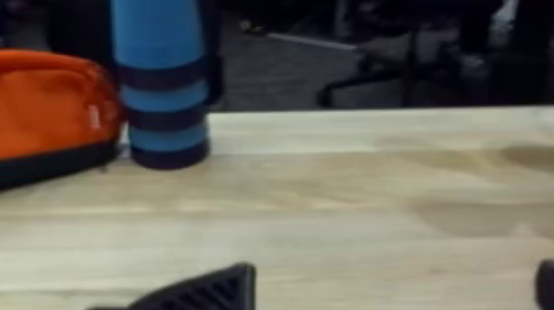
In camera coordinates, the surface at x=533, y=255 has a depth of 47.4 cm.
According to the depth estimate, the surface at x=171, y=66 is 54.2 cm from the camera.
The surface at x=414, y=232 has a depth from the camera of 49.7 cm.
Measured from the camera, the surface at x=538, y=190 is 55.1 cm away.
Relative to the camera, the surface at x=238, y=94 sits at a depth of 296.7 cm.
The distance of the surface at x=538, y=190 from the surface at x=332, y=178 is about 17.2 cm.
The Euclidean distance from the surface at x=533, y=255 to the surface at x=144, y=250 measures 28.7 cm.
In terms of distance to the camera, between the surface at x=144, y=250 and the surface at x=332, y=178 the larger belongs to the surface at x=332, y=178.
